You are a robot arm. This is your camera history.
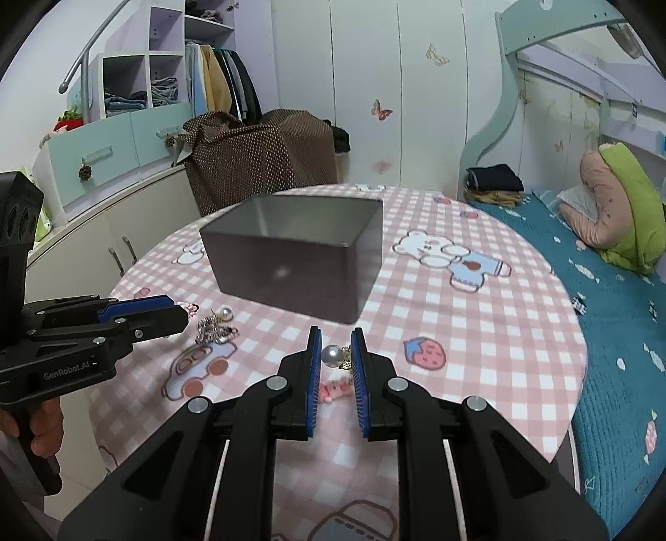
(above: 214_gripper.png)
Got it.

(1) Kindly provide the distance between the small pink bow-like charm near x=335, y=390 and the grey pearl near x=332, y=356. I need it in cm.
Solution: 3.5 cm.
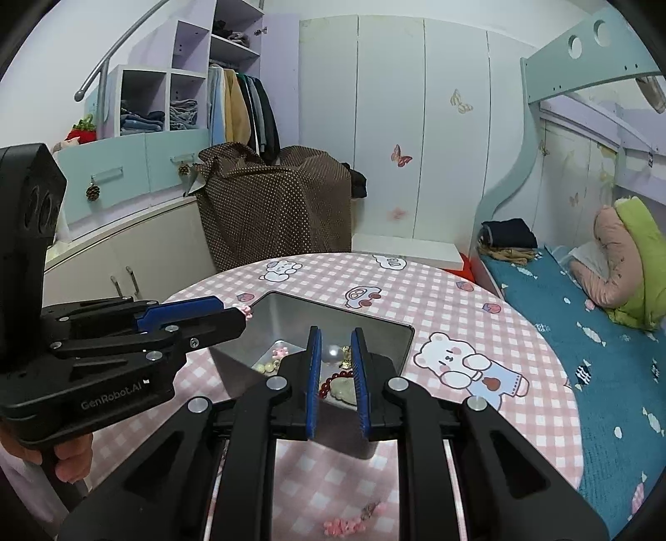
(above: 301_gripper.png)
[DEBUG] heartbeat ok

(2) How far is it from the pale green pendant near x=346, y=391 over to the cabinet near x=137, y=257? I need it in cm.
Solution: 81.1 cm.
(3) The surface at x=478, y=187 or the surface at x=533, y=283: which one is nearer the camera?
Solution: The surface at x=533, y=283.
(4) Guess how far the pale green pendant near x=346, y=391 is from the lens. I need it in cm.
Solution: 21.0 cm.
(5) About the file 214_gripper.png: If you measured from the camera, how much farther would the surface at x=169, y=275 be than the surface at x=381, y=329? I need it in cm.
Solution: 8.5 cm.
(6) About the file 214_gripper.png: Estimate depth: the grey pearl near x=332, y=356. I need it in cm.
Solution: 12.2 cm.
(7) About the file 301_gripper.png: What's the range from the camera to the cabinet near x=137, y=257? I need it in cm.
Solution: 66.6 cm.
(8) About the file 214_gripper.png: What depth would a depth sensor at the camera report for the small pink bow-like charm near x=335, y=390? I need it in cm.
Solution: 14.2 cm.
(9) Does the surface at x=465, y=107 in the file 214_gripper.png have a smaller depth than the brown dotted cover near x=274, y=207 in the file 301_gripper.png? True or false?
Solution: False.
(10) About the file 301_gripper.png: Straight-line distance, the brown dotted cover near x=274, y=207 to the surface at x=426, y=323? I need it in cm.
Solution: 69.4 cm.
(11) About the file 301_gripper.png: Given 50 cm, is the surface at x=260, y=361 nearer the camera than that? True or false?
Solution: True.
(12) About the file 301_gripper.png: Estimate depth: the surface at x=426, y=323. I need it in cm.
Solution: 30.5 cm.
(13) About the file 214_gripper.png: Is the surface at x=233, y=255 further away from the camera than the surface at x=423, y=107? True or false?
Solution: False.
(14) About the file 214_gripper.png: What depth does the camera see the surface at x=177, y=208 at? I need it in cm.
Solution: 87.7 cm.
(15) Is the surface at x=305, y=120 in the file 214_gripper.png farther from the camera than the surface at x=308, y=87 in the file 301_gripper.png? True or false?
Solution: False.
